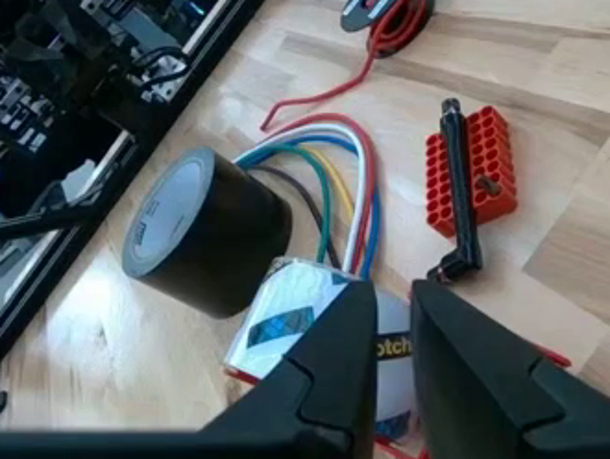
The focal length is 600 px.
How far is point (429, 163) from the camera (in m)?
0.34
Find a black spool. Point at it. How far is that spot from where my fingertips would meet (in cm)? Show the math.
Where the fingertips would meet: at (399, 297), depth ≈ 10.9 cm
Black spool: at (209, 228), depth ≈ 38.4 cm
Ahead = object depth - fingertip depth = 38.4 - 10.9 = 27.5 cm
Right of the fingertips ≈ -9.5 cm
Down from the fingertips ≈ 0.3 cm
Total distance = √(ahead² + right² + down²) = √(27.5² + (-9.5)² + 0.3²) = 29.1 cm
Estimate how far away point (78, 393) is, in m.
0.54
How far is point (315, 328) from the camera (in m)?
0.08
